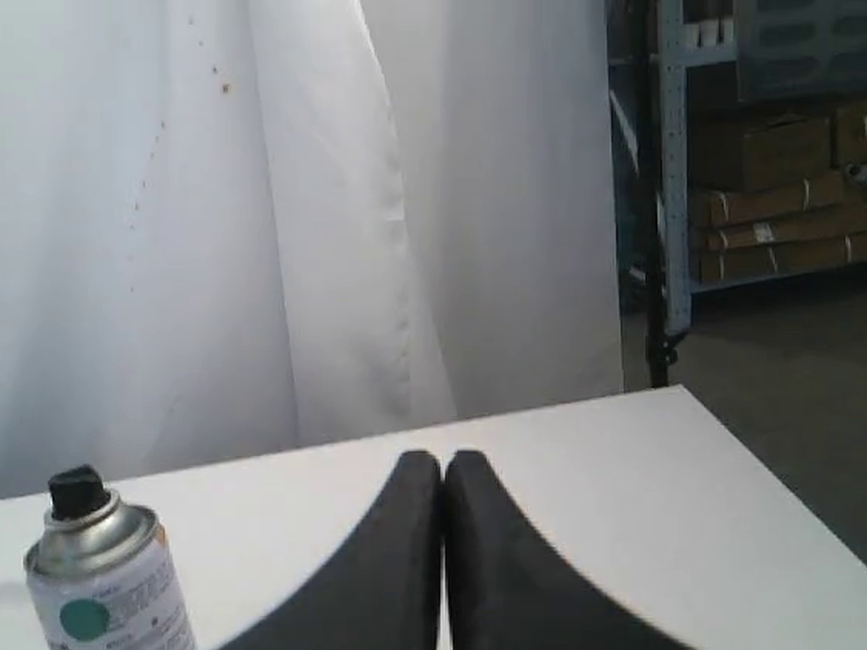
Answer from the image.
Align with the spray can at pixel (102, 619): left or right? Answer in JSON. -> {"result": "left"}
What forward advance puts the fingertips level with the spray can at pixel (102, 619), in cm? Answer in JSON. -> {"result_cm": 17.2}
